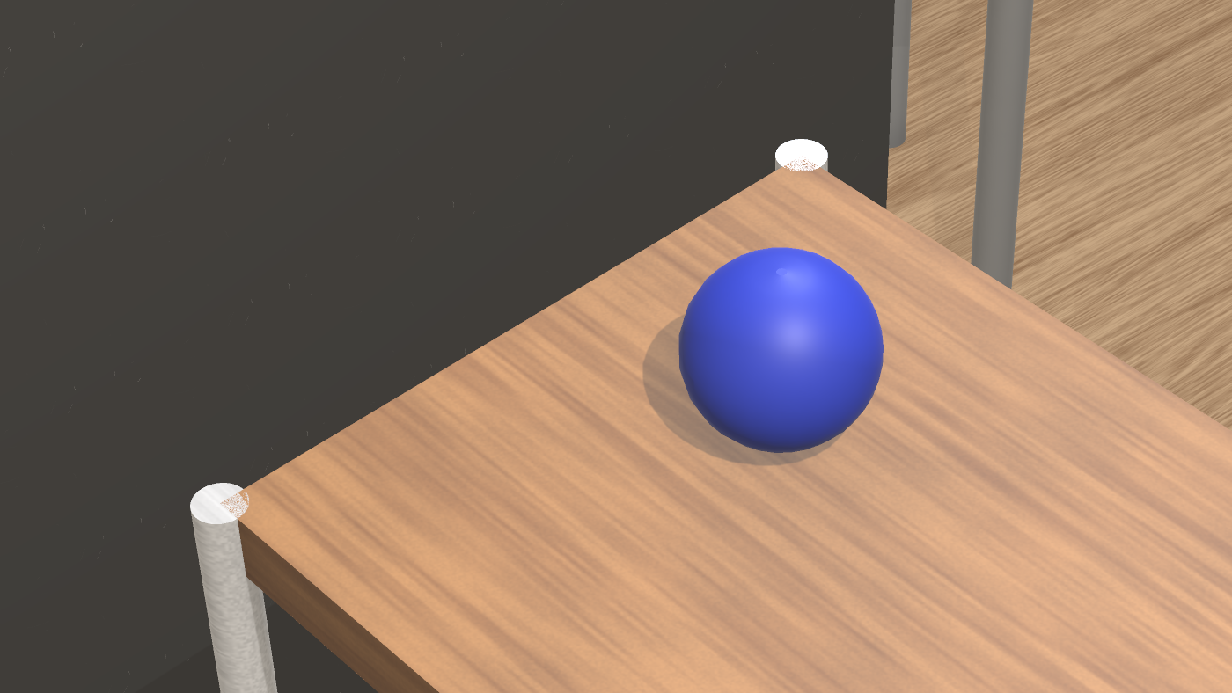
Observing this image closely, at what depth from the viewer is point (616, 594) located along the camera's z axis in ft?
1.93

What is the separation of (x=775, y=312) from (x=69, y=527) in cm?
34.4

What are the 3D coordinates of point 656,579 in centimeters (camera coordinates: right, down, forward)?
(0.8, 4.4, 59.1)

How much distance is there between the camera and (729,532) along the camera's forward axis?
60.0 cm

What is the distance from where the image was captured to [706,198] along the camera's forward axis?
3.209ft

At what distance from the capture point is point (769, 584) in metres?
0.59

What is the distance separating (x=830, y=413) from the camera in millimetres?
596

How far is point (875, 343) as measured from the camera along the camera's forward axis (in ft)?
1.97

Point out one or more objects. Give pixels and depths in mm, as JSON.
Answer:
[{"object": "ball", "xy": [781, 350], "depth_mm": 589}]

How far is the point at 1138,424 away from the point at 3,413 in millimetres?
344

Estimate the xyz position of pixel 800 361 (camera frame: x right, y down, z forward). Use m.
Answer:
(0.035, 0.003, 0.589)

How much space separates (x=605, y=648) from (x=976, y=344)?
0.366 feet

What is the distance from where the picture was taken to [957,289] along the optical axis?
2.137 feet

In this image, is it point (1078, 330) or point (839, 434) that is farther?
point (1078, 330)

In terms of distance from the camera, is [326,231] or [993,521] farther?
[326,231]

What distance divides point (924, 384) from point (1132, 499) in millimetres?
51

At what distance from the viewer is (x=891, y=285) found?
653mm

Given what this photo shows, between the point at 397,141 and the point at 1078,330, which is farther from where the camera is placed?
the point at 1078,330
